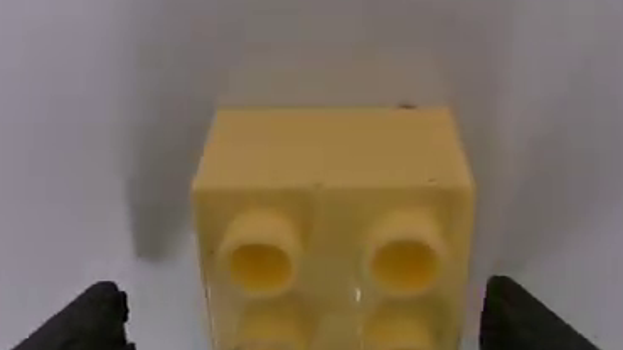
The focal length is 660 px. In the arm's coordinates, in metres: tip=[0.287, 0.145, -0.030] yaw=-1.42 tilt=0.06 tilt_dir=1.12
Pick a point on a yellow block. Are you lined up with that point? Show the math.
Yellow block: pixel (332, 256)
Where the gripper would land: (304, 318)
Gap right in the image ≈ 0.004 m
Gap up in the image ≈ 0.021 m
Image right, in the arm's axes = (cos(yaw), sin(yaw)) = (cos(-1.42), sin(-1.42)) = (0.150, -0.989)
Image up, in the arm's axes = (-sin(yaw), cos(yaw)) = (0.989, 0.150)
Move = gap right · image right + gap up · image up = 0.004 · (0.150, -0.989) + 0.021 · (0.989, 0.150) = (0.021, -0.001) m
New position = tip + move = (0.287, 0.145) + (0.021, -0.001) = (0.308, 0.144) m
Length of the move = √(0.021² + (-0.001)²) = 0.021 m
Lined up (within 0.02 m)? 0.021 ≥ 0.02, so no
